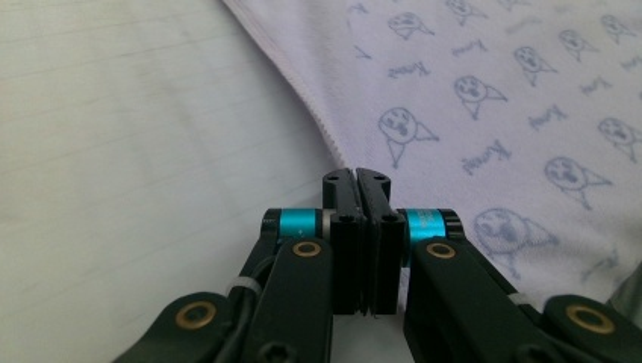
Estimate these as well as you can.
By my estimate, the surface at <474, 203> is 11.8 centimeters from the camera.
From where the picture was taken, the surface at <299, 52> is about 16.3 centimeters away.
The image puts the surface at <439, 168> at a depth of 13.0 centimeters.
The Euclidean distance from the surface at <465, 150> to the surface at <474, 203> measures 3.3 centimeters.
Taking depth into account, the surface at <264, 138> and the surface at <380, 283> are 7.9 centimeters apart.
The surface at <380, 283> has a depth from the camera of 7.7 centimeters.
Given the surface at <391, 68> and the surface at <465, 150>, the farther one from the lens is the surface at <391, 68>.
